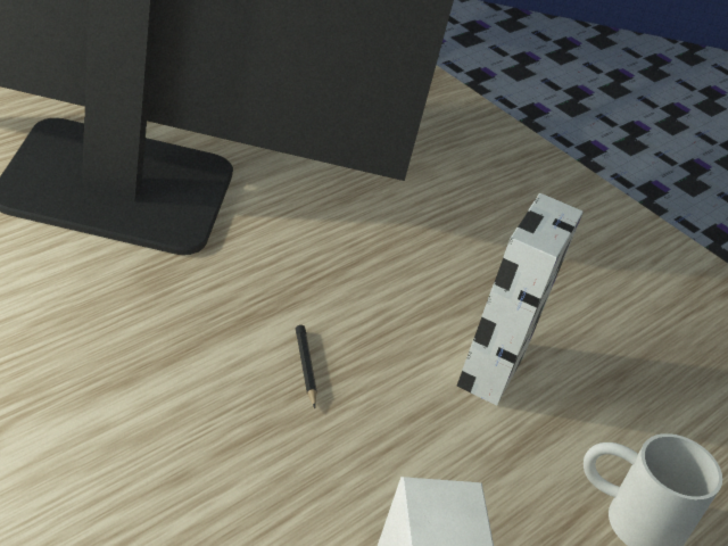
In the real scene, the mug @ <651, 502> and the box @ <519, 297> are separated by 194 millimetres, point to point.
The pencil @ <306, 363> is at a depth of 993 millimetres.
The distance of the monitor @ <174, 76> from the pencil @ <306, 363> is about 301 millimetres.
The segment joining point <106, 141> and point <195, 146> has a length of 166 millimetres.
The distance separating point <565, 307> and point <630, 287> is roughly 92 millimetres.
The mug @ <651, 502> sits 885 millimetres from the camera.
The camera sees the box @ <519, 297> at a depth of 936 millimetres.
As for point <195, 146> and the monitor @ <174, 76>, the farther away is point <195, 146>.
